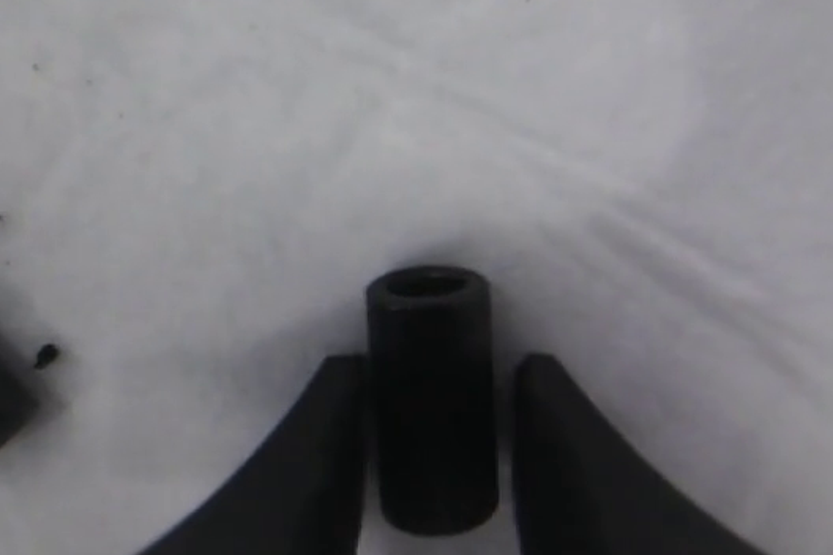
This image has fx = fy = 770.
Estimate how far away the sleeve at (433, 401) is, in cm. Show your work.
Actual size ≈ 3.6 cm
Edges: (429, 265), (438, 534)
Size in the image = √((438 − 429)² + (534 − 265)²) = 269 px
Distance = focal length × actual size ÷ size in the image = 770 × 3.6 ÷ 269 = 10.3 cm
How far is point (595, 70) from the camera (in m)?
0.110
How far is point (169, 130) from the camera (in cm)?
10.9
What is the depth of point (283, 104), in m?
0.109
